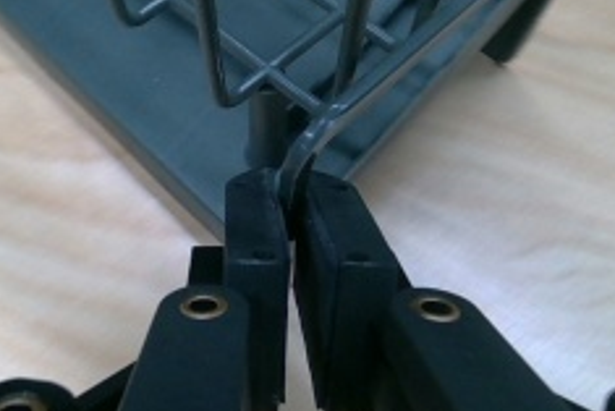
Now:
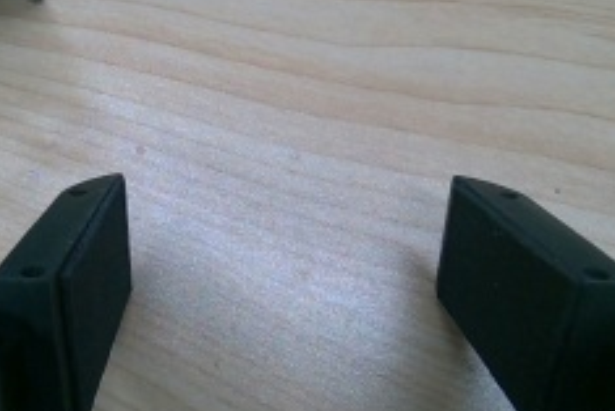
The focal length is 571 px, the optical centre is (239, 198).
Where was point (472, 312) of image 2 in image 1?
on the gripper
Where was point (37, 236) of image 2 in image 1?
on the gripper
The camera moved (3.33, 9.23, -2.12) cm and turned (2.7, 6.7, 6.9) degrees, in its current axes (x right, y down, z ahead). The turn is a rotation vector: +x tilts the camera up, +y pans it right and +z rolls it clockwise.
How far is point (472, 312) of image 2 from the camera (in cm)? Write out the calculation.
In image 1: it moves with the camera, so can't triangulate
Estimated depth ≈ 8.2 cm
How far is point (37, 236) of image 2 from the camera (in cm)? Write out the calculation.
In image 1: it moves with the camera, so can't triangulate
Estimated depth ≈ 7.1 cm
